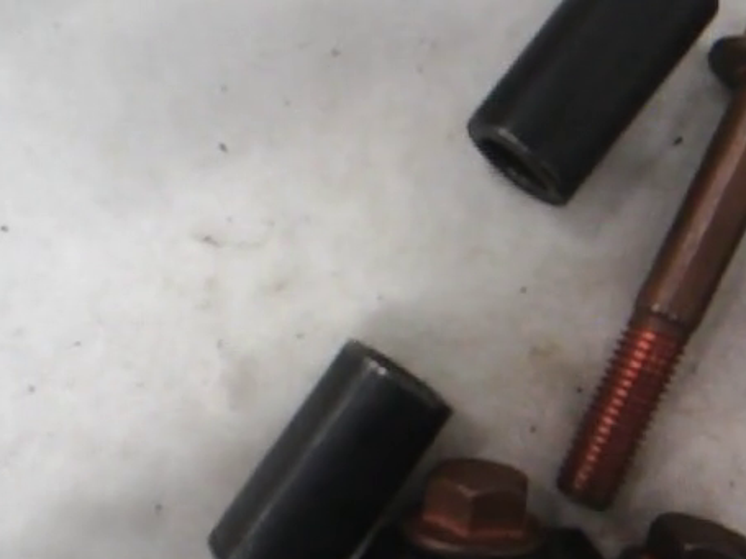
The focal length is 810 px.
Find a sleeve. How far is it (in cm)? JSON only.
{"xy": [330, 476], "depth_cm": 10.0}
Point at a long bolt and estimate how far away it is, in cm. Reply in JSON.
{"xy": [707, 263], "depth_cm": 10.9}
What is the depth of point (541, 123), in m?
0.100
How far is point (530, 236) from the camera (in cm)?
11.5
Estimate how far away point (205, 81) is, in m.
0.109
